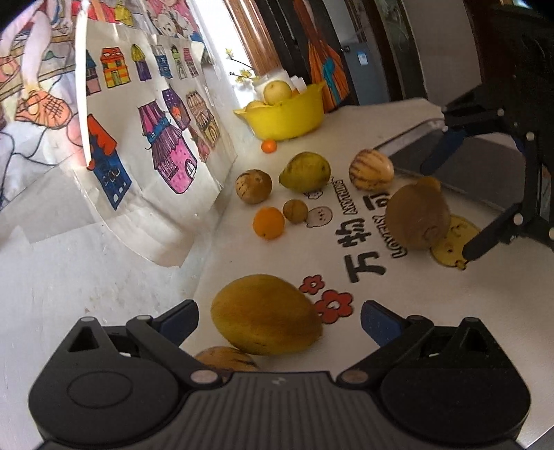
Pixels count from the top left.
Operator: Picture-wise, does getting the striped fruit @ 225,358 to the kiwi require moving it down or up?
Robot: Up
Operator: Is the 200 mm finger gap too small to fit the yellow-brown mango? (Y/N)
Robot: N
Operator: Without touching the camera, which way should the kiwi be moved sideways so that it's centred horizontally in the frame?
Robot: Left
